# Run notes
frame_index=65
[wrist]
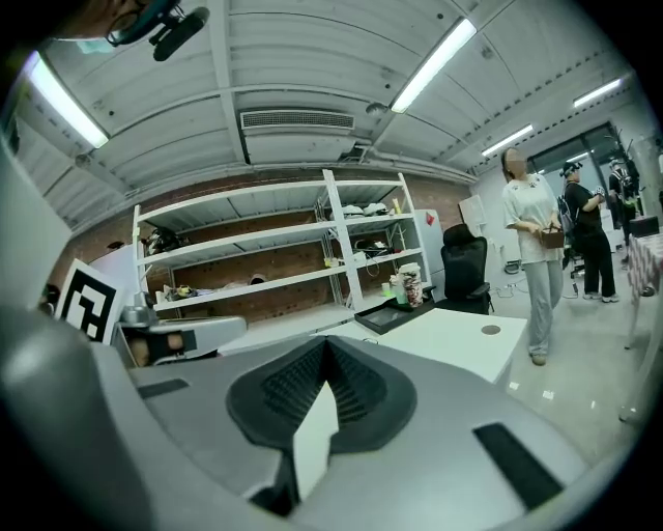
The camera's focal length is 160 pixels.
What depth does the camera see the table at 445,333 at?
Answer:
about 39 centimeters
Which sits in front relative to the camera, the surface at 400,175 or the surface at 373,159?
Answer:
the surface at 400,175
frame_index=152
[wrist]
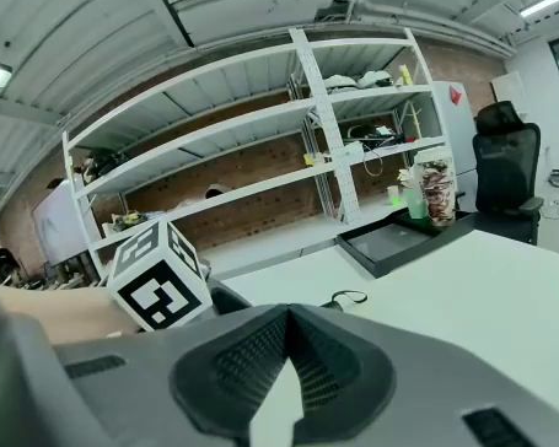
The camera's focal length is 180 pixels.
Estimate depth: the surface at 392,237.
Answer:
about 45 centimeters
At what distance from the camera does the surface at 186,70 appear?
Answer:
about 146 centimeters
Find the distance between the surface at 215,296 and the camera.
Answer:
about 24 centimeters
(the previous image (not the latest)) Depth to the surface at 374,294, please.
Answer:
about 180 centimeters
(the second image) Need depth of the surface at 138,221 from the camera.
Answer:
about 115 centimeters
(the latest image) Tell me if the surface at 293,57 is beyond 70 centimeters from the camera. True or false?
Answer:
true
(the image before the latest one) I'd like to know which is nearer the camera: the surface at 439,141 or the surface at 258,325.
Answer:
the surface at 258,325
